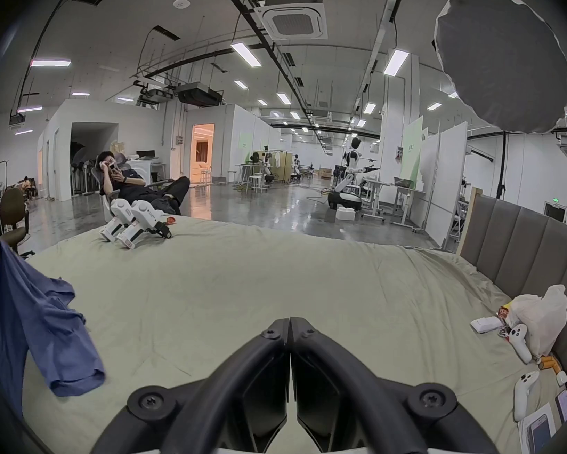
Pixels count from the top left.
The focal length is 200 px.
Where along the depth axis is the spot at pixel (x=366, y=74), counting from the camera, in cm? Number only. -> 447.6
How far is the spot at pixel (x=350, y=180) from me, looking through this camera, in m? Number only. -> 3.786
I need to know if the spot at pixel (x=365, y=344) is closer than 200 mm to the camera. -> nope
